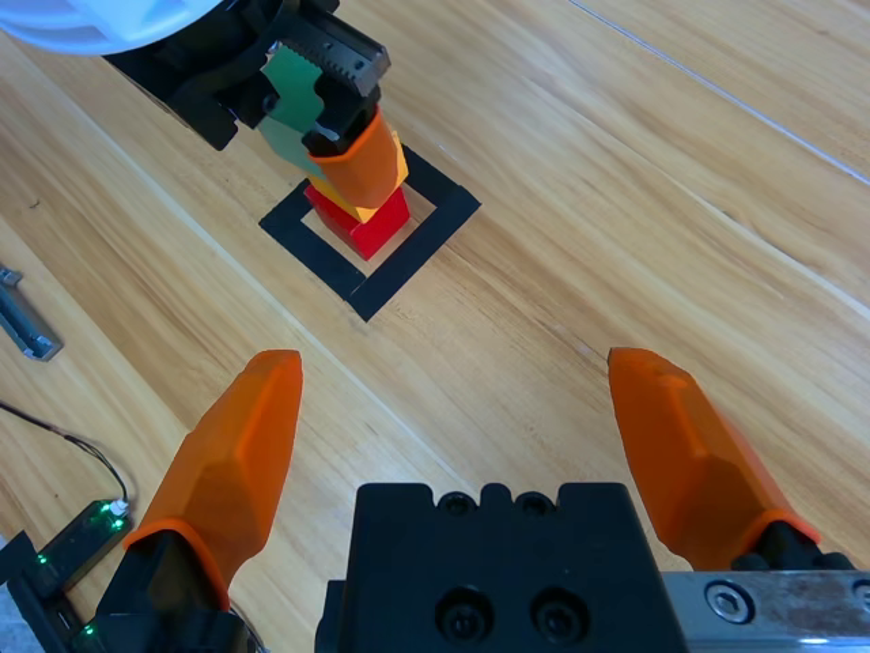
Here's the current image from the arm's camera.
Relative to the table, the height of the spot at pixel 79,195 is 0.0 inches.
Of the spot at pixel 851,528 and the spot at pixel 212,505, the spot at pixel 851,528 is lower.
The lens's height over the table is 11.9 inches.
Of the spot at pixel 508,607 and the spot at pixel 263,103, the spot at pixel 508,607 is higher.
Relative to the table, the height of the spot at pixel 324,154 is 5.0 inches.
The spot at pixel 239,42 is 7.1 inches above the table.
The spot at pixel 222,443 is 8.2 inches above the table.
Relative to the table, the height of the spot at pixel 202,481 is 8.3 inches.
